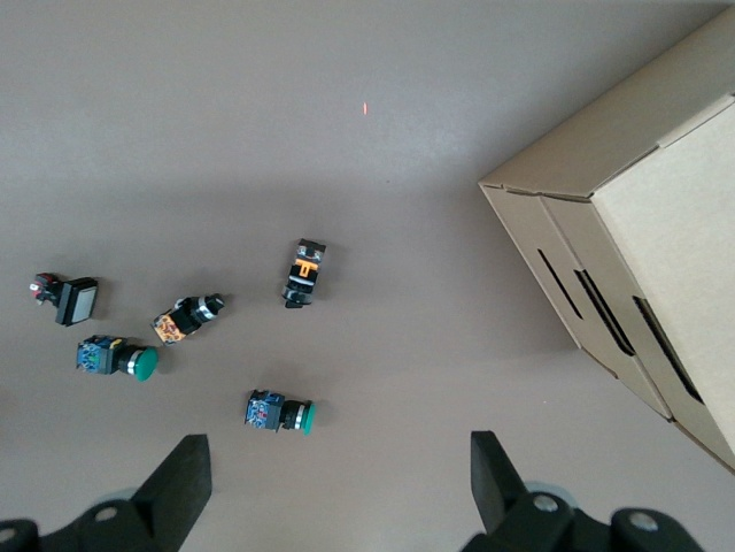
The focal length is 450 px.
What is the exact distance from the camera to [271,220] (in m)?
0.49

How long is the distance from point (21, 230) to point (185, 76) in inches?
9.98

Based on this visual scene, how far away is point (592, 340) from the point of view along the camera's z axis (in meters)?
0.46

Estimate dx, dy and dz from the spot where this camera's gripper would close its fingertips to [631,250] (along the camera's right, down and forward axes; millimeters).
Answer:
(162, -76, 91)

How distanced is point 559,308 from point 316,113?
0.35m

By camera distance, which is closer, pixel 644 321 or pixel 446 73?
pixel 644 321

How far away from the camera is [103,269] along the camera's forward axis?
50.3 centimetres

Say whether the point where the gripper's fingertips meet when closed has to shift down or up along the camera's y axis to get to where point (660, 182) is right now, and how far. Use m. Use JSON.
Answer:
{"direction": "up", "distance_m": 0.113}

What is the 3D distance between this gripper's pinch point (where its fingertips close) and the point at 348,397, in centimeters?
39.5

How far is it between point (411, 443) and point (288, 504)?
0.602ft

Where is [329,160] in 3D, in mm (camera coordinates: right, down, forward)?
(-45, -127, 481)

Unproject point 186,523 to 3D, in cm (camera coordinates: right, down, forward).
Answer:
(-5.3, 7.1, 12.8)

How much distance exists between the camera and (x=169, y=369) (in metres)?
0.53

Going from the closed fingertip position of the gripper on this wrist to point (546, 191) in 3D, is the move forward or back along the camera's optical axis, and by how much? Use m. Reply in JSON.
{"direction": "forward", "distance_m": 0.143}

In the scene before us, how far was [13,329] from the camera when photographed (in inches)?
20.34

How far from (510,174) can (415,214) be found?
117 millimetres

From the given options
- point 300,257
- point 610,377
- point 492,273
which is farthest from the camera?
point 610,377

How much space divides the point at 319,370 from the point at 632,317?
0.35 metres

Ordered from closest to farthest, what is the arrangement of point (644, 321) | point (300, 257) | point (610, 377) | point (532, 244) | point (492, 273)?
1. point (644, 321)
2. point (532, 244)
3. point (300, 257)
4. point (492, 273)
5. point (610, 377)

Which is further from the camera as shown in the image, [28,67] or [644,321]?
[28,67]

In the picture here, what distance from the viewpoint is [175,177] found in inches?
18.94

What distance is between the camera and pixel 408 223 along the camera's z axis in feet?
1.64

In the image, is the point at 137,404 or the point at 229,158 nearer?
the point at 229,158

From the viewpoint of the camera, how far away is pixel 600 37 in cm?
45.9

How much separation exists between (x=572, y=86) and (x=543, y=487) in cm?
49.6

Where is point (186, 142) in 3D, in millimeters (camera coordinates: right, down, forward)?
(-196, -145, 473)

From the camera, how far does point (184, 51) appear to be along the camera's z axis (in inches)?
17.80
